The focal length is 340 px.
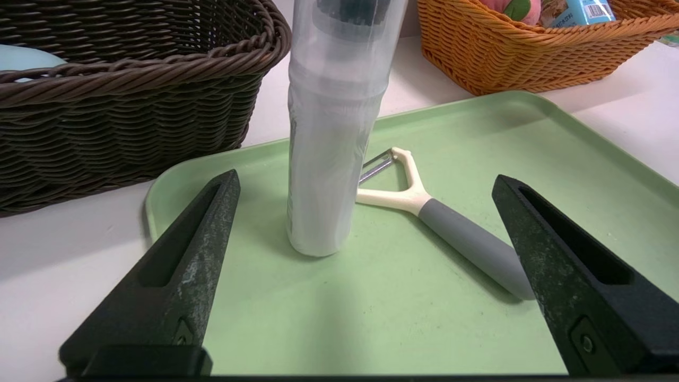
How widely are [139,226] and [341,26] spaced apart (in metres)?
0.173

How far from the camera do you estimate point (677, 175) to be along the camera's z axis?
1.014 ft

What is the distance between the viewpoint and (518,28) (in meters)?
0.277

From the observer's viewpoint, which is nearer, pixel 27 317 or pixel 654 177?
pixel 27 317

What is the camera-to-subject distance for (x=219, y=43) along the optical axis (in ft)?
0.923

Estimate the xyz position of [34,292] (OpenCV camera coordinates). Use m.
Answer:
(-0.156, 0.051, 0.174)

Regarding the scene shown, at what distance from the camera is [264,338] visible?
0.171 m

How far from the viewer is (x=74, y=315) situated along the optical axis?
16.8cm

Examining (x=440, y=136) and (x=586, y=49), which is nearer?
(x=440, y=136)

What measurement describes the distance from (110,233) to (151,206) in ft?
0.096

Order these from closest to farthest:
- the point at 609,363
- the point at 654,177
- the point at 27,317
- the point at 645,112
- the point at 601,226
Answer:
the point at 609,363, the point at 27,317, the point at 601,226, the point at 654,177, the point at 645,112

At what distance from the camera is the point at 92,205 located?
21.4 centimetres

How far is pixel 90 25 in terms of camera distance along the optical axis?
10.73 inches

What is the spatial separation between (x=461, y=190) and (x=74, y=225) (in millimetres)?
260

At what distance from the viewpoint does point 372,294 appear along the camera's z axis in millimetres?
194

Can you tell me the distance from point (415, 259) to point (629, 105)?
37.2 cm

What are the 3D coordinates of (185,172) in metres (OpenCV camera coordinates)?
(-0.102, -0.014, 0.227)

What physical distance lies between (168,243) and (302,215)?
94mm

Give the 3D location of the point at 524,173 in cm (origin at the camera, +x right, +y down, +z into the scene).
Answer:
(15.5, -1.6, 28.4)

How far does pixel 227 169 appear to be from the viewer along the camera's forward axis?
0.243 metres

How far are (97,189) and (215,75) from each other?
0.120 meters

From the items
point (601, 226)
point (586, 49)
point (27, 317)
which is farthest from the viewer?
point (586, 49)

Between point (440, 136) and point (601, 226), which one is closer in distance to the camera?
point (601, 226)
